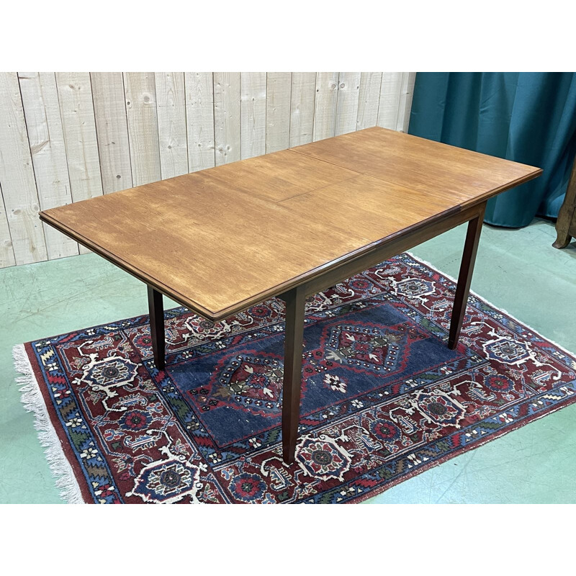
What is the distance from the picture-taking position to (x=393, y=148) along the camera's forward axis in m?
2.80

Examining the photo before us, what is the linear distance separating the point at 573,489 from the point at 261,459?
1.05 metres

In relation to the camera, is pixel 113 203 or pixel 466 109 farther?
pixel 466 109

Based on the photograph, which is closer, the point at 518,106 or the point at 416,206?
the point at 416,206

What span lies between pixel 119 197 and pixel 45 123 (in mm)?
1220

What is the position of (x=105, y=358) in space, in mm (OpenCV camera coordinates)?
(-771, 297, 2695)

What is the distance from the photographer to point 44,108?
3.12m

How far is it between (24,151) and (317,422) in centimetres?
199

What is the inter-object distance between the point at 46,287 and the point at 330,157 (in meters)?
1.59

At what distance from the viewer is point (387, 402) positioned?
250 centimetres

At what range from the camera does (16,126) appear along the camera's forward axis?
10.1 feet

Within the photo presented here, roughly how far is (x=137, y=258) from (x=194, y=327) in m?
1.11

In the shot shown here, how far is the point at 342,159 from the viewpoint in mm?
2662

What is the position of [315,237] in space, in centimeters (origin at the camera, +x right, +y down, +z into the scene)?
(8, -16, 200)

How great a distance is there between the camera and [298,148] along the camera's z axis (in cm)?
278

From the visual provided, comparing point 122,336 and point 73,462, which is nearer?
point 73,462

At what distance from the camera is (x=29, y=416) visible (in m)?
2.38

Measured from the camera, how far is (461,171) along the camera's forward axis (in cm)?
256

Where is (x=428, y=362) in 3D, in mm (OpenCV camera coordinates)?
(604, 320, 2736)

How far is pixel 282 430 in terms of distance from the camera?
2.17 meters

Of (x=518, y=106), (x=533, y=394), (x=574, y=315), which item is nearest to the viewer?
(x=533, y=394)

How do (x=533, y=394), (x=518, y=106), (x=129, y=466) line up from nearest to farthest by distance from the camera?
(x=129, y=466), (x=533, y=394), (x=518, y=106)

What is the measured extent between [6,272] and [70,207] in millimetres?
1408
